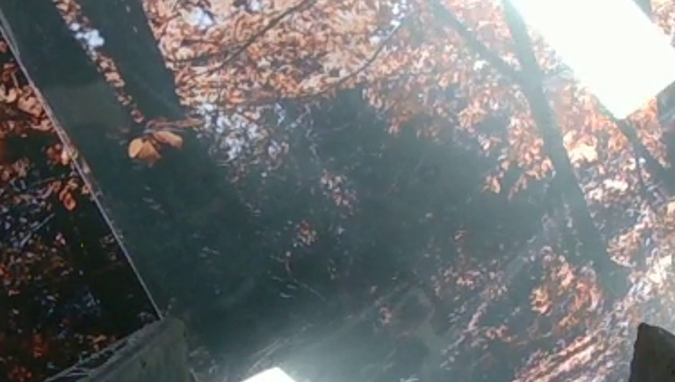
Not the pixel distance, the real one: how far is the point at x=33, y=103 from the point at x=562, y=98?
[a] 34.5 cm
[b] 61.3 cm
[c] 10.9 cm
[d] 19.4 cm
c
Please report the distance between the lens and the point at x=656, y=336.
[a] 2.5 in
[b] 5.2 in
b
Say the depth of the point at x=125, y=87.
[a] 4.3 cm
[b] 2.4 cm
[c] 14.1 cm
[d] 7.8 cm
c
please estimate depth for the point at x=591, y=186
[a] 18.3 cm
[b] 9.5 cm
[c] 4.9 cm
a
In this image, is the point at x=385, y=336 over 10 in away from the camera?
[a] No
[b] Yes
a
